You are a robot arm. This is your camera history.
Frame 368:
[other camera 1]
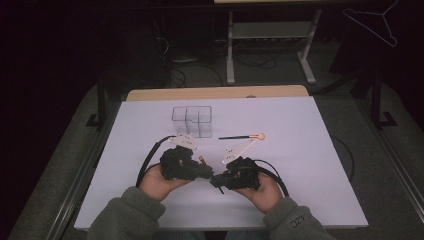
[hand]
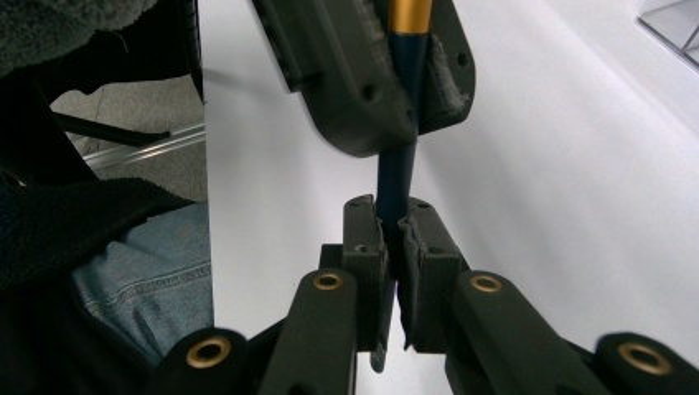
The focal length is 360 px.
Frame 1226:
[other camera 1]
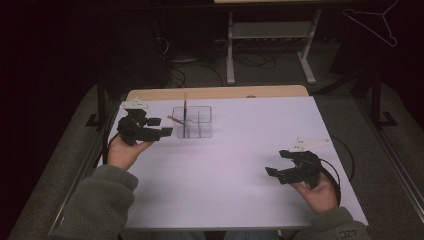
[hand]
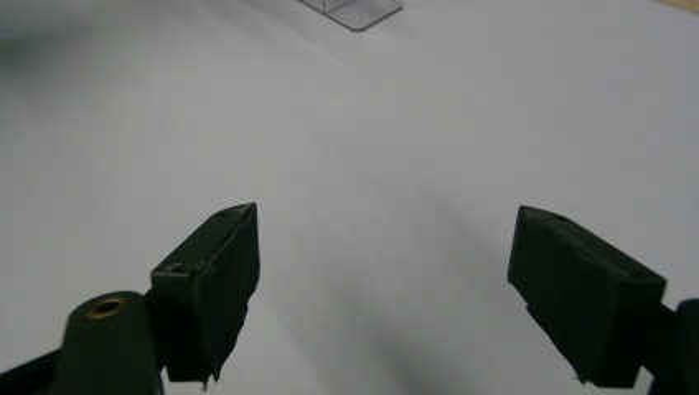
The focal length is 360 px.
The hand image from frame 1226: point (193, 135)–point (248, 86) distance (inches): 2.3
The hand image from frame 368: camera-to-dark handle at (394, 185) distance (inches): 3.5
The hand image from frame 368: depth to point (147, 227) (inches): 12.8
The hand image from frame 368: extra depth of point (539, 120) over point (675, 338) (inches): 2.6
